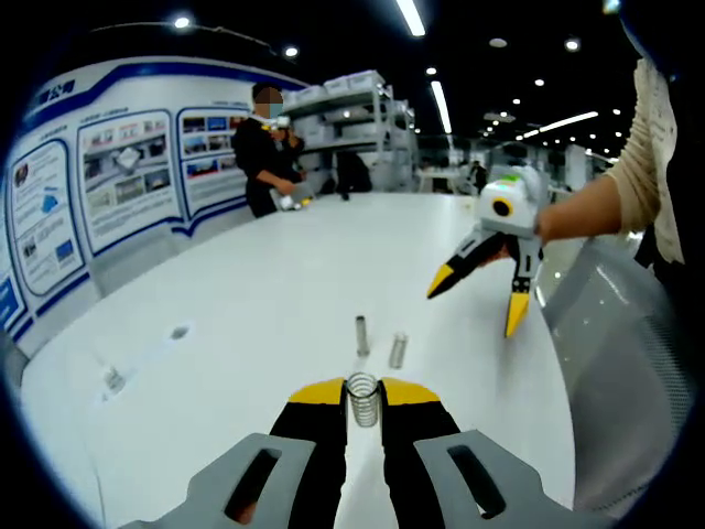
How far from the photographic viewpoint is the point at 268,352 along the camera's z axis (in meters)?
0.299

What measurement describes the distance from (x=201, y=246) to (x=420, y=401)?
104.0 centimetres

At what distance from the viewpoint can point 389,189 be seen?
2.633m

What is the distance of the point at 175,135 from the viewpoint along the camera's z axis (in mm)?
1345

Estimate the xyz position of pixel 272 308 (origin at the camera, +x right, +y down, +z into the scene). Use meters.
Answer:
(-0.151, 0.069, 0.399)

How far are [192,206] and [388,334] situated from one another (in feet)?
7.316

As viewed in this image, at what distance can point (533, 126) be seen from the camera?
3.838 metres

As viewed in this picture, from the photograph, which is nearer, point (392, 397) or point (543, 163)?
point (392, 397)

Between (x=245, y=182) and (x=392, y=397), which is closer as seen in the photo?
(x=392, y=397)

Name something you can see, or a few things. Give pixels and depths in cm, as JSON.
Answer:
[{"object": "person", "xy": [260, 149], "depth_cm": 122.7}]

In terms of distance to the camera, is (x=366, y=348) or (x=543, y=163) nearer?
(x=366, y=348)

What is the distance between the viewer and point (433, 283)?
28.1 cm

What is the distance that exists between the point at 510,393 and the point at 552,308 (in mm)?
198

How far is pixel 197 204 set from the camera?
178.9 centimetres

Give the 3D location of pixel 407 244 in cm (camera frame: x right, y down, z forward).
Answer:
(14.3, -7.2, 64.8)

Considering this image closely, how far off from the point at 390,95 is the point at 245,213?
7.109 feet

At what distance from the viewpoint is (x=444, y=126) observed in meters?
4.902

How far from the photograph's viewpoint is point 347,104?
2.237 metres
